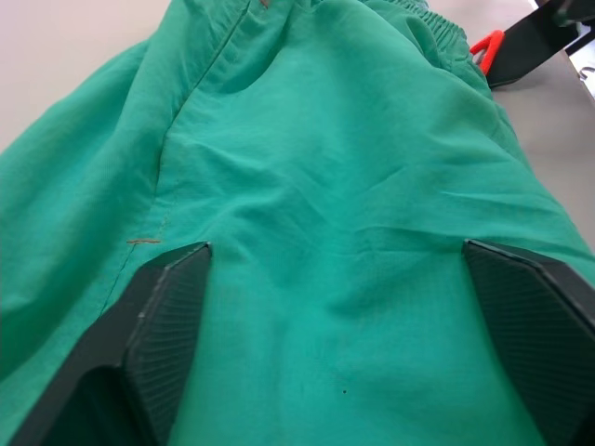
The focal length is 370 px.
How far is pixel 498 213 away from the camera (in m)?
0.105

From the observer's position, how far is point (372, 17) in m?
0.148

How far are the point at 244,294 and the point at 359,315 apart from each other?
0.031 m

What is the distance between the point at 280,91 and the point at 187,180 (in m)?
0.052

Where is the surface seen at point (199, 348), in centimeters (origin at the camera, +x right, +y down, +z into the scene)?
(-2.3, 3.0, 8.6)

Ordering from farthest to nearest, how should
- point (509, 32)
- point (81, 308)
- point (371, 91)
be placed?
point (509, 32), point (371, 91), point (81, 308)

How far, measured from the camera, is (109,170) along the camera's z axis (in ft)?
0.327

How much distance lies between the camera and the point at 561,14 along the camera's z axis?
22.3 centimetres

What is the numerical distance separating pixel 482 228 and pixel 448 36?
110mm

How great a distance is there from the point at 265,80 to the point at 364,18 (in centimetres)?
4.9

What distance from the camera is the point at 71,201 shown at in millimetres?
95

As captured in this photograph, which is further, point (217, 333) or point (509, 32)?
point (509, 32)

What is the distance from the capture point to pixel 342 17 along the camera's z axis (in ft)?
0.493

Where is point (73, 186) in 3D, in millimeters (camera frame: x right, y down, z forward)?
(-61, -10, 99)

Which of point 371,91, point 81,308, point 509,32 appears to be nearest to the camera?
point 81,308

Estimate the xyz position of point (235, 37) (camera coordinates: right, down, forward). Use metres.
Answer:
(-0.026, -0.077, 0.151)

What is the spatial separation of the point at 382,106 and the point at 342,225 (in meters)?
0.045

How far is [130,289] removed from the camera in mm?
70

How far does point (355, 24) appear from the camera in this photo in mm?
147

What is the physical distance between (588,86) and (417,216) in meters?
0.238

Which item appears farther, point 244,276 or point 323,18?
point 323,18

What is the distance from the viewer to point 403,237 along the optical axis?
0.104 metres
